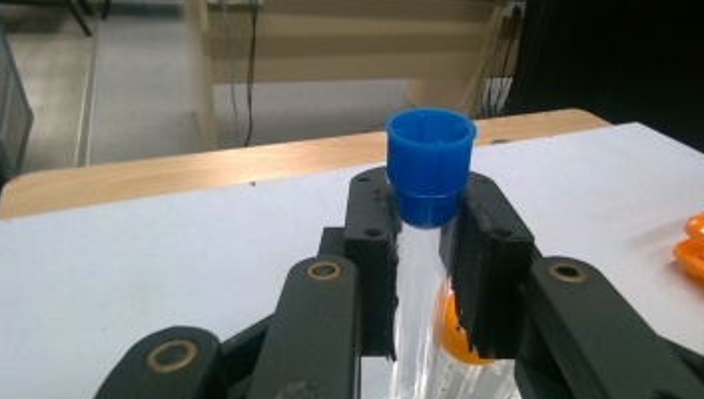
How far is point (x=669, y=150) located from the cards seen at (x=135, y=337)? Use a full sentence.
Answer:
I'd need a view that shows the cards, and this one doesn't.
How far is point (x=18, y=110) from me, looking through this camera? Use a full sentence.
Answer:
By my estimate, point (x=18, y=110) is 156.4 cm from the camera.
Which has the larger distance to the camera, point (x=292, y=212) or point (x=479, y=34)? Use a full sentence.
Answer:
For point (x=292, y=212) versus point (x=479, y=34), the deeper object is point (x=479, y=34).
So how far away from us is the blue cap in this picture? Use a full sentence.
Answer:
From the lens, the blue cap is about 9.0 cm away.
